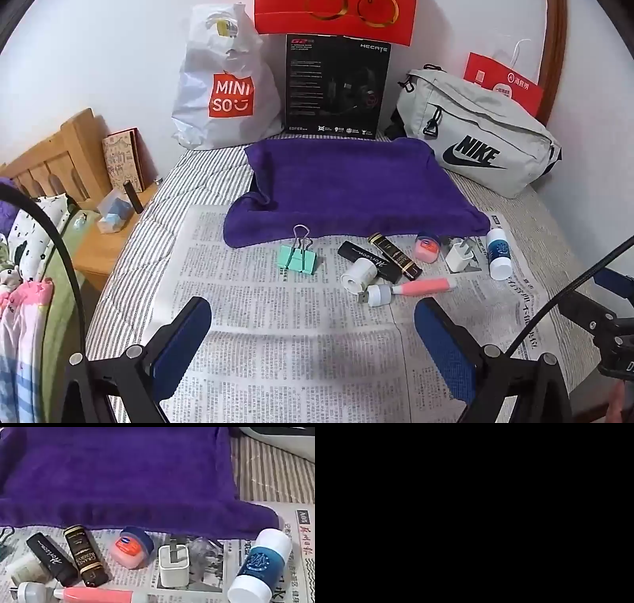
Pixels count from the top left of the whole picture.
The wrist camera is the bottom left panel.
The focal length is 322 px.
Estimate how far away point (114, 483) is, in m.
0.39
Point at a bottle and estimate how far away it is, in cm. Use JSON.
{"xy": [260, 569], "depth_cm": 26.1}
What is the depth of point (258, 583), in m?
0.25
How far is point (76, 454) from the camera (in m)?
0.43
